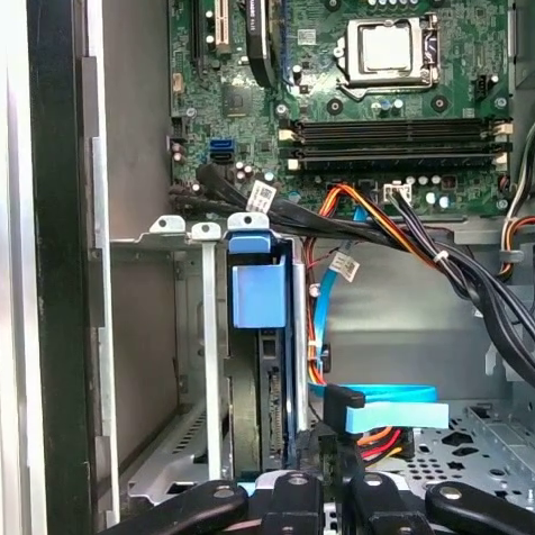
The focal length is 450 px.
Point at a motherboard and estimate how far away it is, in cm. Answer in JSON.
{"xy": [381, 96], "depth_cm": 32.0}
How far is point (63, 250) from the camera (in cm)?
17.1
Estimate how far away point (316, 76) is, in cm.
32.2
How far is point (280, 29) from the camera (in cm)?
29.2
